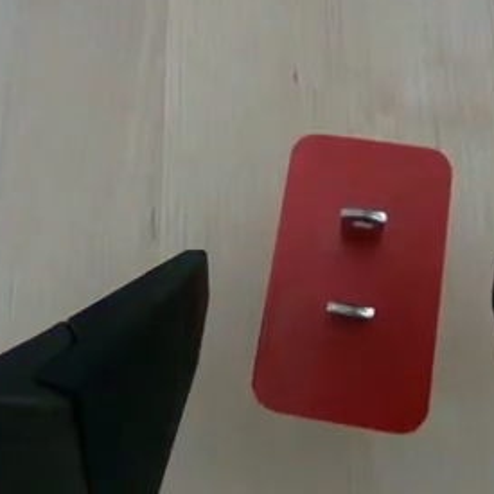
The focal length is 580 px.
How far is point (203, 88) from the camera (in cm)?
16.6
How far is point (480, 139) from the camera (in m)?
0.156
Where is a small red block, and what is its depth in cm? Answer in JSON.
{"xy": [354, 284], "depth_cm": 9.3}
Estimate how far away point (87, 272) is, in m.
0.153
